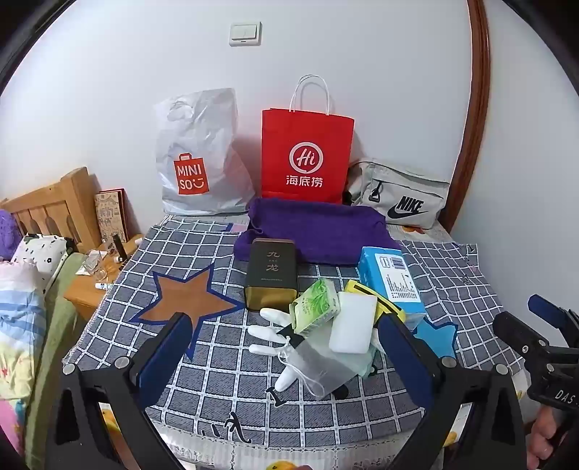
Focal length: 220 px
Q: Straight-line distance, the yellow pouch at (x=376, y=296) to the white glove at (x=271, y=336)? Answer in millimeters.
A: roughly 155 mm
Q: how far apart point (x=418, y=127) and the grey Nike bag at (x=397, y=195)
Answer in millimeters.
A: roughly 279 mm
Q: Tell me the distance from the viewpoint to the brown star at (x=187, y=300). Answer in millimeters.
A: roughly 351 mm
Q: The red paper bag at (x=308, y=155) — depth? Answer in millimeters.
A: roughly 523 mm
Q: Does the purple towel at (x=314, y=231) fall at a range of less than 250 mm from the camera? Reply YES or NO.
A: NO
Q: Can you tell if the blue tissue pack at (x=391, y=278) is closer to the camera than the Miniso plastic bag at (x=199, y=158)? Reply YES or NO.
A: YES
